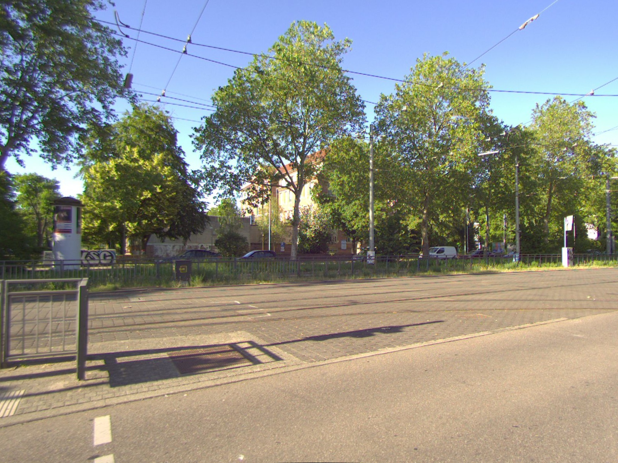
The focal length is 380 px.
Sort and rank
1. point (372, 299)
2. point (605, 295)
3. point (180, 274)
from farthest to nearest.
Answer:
point (180, 274), point (605, 295), point (372, 299)

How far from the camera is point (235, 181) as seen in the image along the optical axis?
2745 cm

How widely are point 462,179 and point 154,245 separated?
45000mm

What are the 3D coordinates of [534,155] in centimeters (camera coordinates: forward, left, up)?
(4225, -2549, 822)

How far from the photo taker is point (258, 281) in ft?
44.7

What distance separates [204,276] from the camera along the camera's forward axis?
47.3 feet

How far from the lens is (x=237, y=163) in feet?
99.9

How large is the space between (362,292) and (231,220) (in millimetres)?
45738

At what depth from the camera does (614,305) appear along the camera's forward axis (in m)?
8.51

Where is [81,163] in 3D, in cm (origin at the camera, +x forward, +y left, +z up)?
(4182, 2451, 704)

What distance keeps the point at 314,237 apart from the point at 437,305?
40.0m

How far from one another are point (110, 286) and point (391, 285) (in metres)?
8.73

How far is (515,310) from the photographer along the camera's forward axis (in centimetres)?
774

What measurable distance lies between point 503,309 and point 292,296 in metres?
4.86

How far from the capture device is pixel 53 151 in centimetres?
1965

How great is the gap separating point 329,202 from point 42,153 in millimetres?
39242

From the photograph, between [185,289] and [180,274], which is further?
[180,274]

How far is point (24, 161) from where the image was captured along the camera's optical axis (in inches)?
952

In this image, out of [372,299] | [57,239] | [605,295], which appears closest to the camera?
[372,299]

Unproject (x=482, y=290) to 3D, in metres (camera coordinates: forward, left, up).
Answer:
(11.01, -5.09, -1.67)

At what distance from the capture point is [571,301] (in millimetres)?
9042

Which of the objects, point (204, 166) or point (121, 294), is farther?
point (204, 166)

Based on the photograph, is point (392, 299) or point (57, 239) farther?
point (57, 239)
